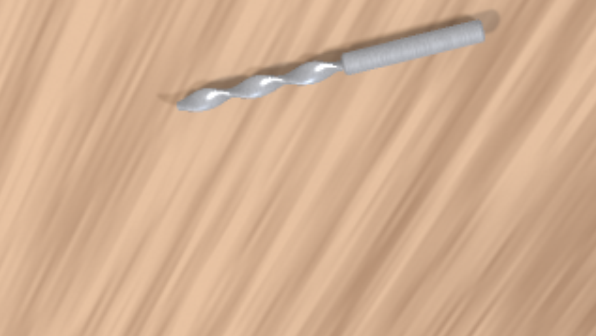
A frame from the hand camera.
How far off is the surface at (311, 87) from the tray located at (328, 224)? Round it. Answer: 3 cm.
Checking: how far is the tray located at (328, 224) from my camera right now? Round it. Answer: 23 cm.
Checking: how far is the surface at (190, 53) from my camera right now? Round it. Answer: 21 cm.
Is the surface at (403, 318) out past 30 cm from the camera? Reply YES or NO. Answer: NO.
